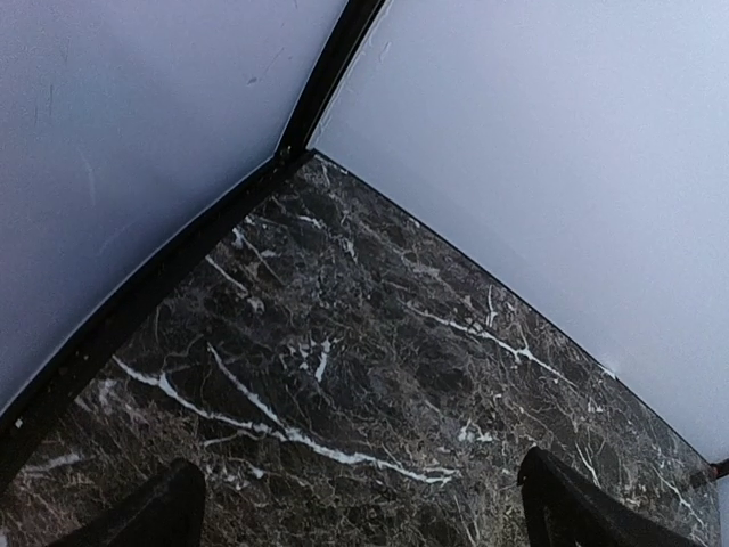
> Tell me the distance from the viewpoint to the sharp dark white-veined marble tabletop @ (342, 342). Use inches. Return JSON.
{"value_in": 13}
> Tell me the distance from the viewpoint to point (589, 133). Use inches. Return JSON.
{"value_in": 15}
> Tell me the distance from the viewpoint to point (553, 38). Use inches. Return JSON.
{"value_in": 13}
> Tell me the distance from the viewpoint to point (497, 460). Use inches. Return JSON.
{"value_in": 13}
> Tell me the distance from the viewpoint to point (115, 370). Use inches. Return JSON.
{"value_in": 9}
